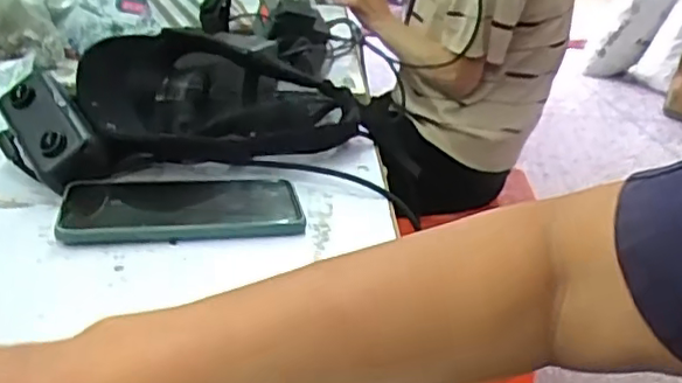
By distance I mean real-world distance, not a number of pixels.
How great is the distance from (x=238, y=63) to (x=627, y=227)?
0.440m

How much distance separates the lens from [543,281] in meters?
0.302

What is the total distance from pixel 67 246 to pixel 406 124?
722 millimetres

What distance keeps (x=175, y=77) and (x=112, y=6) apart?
0.218 metres

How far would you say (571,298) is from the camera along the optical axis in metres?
0.295

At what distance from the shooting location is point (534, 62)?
1120 mm

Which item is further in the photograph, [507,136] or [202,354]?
[507,136]

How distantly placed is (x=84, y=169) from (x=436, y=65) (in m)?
0.683

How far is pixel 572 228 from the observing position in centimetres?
31.3

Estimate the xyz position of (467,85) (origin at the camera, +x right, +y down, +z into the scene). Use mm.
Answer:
(199, -166, 1105)

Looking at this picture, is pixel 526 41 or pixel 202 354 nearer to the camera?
pixel 202 354

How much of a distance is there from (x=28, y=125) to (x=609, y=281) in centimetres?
41.1

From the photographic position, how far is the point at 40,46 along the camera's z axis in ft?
2.521

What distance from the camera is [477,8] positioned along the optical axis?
1.034 m

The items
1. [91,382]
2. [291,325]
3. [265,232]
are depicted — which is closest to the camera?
[91,382]

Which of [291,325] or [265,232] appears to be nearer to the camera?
[291,325]

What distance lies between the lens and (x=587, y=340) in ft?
0.979

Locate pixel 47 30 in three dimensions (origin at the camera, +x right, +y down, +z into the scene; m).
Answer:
(-0.320, -0.175, 0.769)

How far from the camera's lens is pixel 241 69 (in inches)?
25.58

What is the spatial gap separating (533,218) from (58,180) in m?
0.335

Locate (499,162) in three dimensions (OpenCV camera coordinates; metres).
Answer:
(0.259, -0.047, 1.155)

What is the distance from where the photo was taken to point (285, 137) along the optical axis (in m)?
0.571

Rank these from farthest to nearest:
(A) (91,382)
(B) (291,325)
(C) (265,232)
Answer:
1. (C) (265,232)
2. (B) (291,325)
3. (A) (91,382)
